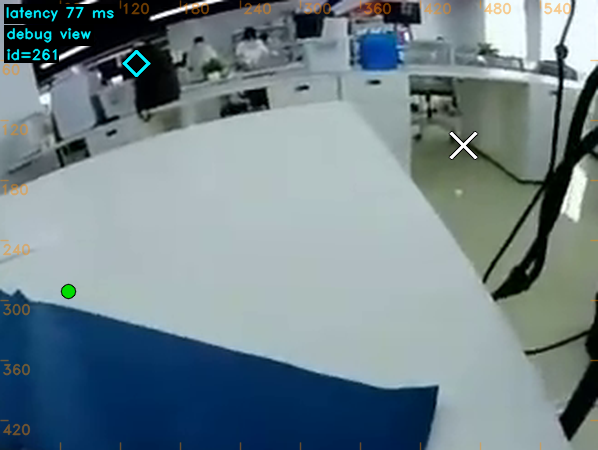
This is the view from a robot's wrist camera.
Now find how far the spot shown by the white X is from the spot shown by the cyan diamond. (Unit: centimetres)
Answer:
around 262 cm
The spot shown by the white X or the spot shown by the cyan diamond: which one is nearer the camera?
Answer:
the spot shown by the cyan diamond
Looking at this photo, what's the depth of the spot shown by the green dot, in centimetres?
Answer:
around 28 cm
